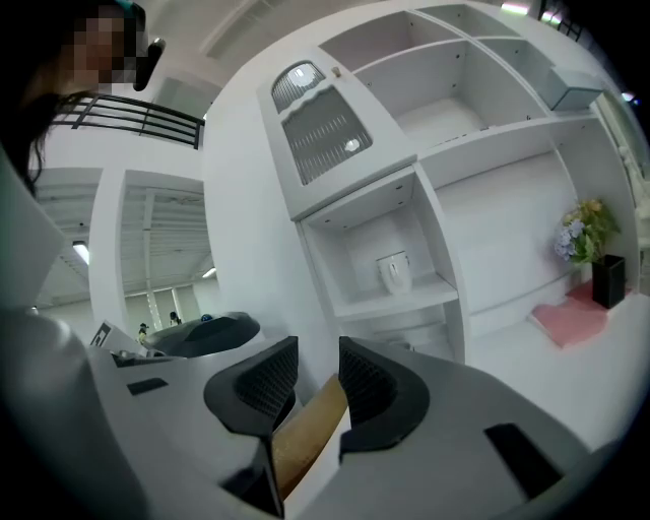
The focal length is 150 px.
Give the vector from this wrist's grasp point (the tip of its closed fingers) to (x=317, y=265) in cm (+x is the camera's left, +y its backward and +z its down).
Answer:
(0.9, -26.0, -4.2)

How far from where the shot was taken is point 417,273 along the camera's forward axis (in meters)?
0.469

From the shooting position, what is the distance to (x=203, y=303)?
453.7 cm

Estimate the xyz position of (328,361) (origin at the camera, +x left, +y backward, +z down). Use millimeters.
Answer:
(-23, -685, 497)

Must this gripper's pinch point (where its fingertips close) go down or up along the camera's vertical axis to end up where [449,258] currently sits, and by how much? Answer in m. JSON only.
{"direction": "up", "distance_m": 0.058}

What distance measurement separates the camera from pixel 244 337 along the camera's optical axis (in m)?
0.538

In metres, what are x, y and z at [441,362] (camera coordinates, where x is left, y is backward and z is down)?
(-0.059, -0.058, 0.051)

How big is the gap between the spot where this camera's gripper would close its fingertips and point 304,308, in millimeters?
652

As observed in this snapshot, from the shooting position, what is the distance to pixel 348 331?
380 millimetres

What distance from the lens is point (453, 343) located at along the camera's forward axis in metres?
0.327

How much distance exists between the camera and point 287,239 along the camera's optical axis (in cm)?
73.5

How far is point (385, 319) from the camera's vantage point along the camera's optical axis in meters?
0.533

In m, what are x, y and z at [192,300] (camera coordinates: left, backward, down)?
(4.622, -4.353, 1.372)

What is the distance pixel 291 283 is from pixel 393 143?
2.229ft

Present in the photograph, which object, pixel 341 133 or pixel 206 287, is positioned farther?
pixel 206 287

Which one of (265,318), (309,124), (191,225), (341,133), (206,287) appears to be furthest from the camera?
(206,287)

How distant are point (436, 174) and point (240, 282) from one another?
1.173 metres

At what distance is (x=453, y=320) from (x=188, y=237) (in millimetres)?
3614

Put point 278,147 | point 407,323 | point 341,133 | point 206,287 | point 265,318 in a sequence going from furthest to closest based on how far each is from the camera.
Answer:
point 206,287 > point 265,318 > point 407,323 > point 278,147 > point 341,133

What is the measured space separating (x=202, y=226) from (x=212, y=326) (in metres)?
2.669

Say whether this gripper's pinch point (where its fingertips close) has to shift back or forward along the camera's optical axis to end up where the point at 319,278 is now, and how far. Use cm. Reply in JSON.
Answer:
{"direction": "forward", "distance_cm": 26.0}

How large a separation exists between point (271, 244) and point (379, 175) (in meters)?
0.660

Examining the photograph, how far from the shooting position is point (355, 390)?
7.5cm

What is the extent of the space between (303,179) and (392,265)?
298mm

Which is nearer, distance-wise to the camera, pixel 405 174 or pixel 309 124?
pixel 405 174

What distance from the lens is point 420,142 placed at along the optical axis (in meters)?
0.404
